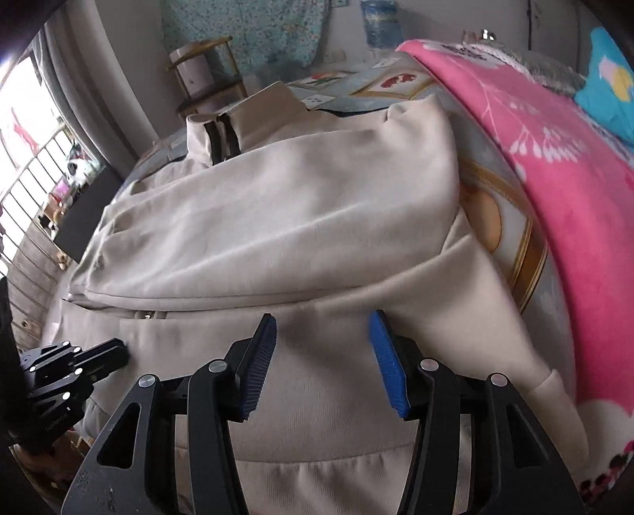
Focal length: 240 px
[INFO] spatial distance the spot at (359, 203) to the spot at (362, 237) (meters): 0.04
[INFO] closest to lens, the spot at (359, 203) or the spot at (400, 309): spot at (400, 309)
[INFO] camera-to-spot at (362, 237) distance (meters): 0.13
